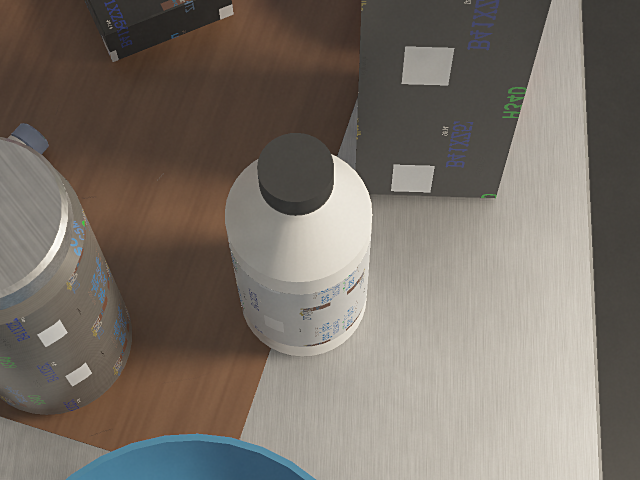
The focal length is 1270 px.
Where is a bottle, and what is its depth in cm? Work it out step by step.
Pixel: (300, 245)
Opposite edges: (229, 244), (369, 244)
Size in the image = 369 - 229 = 140 px
Real size: about 5.9 cm
Depth = focal length * real size / size in the image = 1270 * 5.9 / 140 = 53.5 cm
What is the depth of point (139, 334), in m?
0.621
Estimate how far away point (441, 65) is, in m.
0.528
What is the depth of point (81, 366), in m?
0.558
